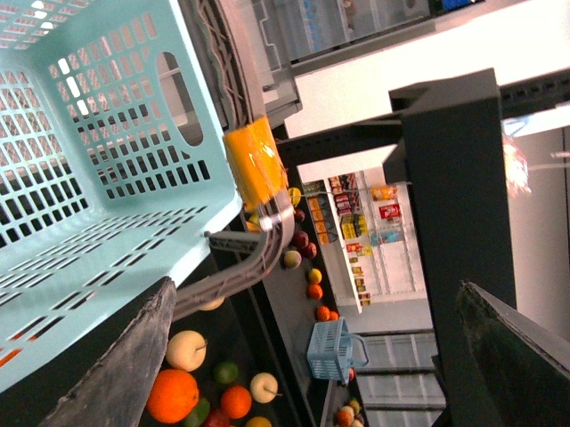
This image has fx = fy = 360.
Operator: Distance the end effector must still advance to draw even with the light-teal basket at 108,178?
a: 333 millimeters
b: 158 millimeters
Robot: a
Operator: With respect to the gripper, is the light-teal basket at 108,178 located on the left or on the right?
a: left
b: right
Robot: a
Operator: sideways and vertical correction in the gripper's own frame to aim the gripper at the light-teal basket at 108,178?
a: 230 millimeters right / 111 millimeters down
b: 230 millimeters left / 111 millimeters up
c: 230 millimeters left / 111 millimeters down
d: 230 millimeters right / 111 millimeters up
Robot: c
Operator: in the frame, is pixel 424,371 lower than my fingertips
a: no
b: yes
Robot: b
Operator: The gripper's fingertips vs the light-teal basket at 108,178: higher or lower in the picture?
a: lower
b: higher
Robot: a
